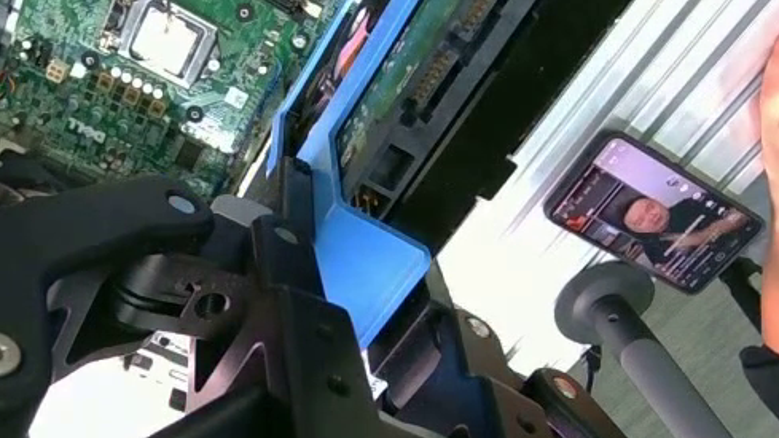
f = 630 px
### Assuming the camera doesn't move, which way should the phone at (623, 198) be pushed sideways so it sits in the horizontal centre of the image?
a. left b. right
a.

### Judging by the image, which way, down or up, should the motherboard at (163, 43) go to reach the phone at (623, 198)?
a. down b. up
a.

### Which way must the motherboard at (163, 43) move to reach the phone at (623, 198), left or right?
a. left b. right
b.

### is the phone at (623, 198) too wide for a gripper opening of 1 inch?
a. Yes b. No
a.

